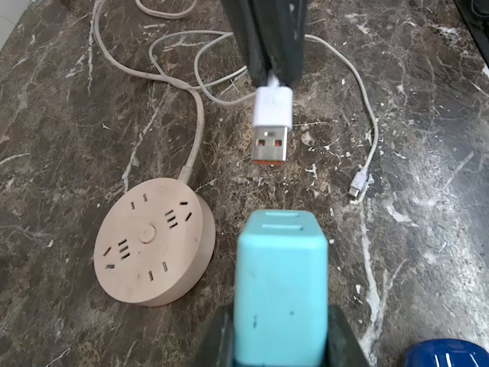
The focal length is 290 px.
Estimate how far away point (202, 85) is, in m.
0.358
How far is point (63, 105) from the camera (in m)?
0.400
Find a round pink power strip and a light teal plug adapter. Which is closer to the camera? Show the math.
Round pink power strip: pixel (156, 235), depth ≈ 24.8 cm
Light teal plug adapter: pixel (279, 313), depth ≈ 7.8 cm
Comparison: 7.8 < 24.8
Closer: light teal plug adapter
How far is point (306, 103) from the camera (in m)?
0.317
